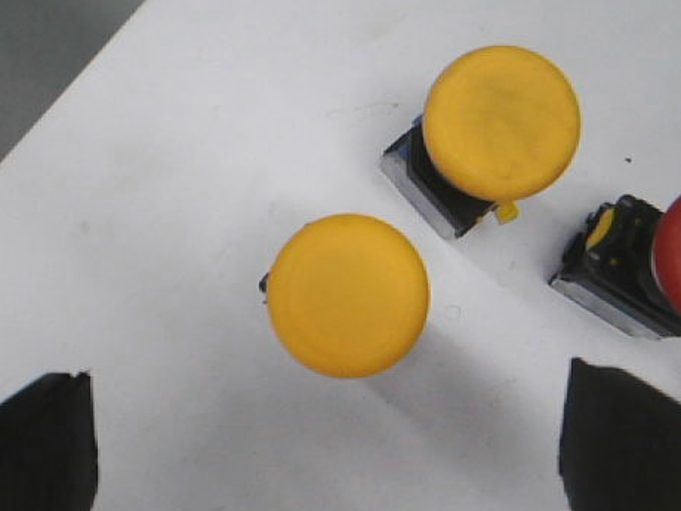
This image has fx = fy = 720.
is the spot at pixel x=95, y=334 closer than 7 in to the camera No.
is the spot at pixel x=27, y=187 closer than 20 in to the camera Yes.
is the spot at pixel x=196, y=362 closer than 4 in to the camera No.
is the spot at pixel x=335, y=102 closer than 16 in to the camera Yes.
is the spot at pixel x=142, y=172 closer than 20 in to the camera Yes.
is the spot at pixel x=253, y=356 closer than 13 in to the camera Yes.
